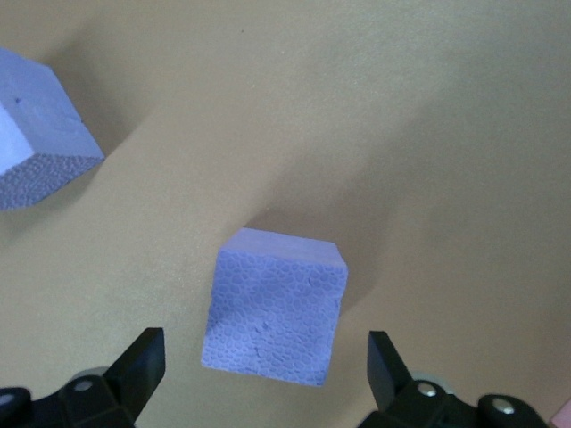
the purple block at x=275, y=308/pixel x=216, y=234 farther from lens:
pixel x=216, y=234
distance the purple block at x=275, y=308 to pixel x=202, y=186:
9.3 centimetres
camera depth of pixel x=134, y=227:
21.5 centimetres
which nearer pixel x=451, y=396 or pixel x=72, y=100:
pixel x=451, y=396
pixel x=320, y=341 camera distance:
15.7 centimetres
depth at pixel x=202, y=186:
21.0 centimetres
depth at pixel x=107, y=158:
21.0 centimetres
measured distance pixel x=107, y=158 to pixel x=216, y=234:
8.1 centimetres
